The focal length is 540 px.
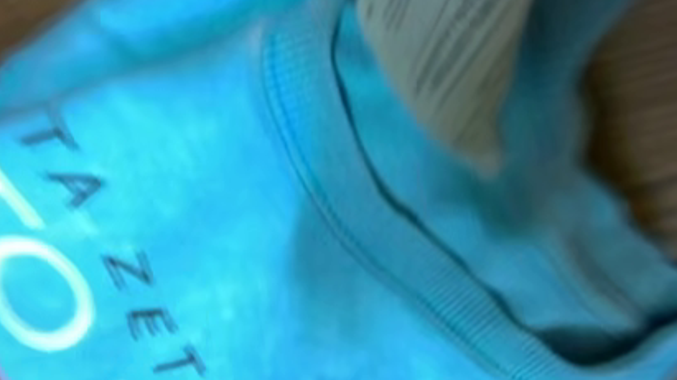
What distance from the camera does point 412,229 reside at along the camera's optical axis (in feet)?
0.449

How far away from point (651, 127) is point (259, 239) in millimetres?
102

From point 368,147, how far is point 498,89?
0.032 m

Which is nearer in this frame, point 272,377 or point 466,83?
point 466,83

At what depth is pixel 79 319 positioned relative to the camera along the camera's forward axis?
6.31 inches

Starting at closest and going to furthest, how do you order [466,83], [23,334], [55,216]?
[466,83] < [55,216] < [23,334]

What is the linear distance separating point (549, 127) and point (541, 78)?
0.012 meters

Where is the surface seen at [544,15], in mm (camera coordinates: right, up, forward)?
(45, 39, 124)

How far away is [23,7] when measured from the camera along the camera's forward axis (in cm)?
15.7

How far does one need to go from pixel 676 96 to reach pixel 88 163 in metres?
0.145

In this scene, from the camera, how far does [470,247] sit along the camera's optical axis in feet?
0.455

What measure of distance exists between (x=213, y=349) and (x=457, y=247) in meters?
0.077

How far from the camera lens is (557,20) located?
124 millimetres

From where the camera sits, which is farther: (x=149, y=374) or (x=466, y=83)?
(x=149, y=374)

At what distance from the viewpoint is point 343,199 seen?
5.24 inches

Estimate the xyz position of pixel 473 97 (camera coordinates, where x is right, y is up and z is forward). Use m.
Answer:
(0.030, 0.020, 0.123)

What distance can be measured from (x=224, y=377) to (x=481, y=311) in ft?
0.258

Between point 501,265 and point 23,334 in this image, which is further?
point 23,334

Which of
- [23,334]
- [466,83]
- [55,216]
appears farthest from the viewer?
[23,334]

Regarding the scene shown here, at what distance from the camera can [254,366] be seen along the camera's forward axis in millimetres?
156

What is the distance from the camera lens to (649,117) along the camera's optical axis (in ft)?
0.446

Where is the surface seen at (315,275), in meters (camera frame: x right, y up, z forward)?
(-0.006, -0.023, 0.143)

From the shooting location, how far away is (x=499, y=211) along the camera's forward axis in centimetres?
13.6
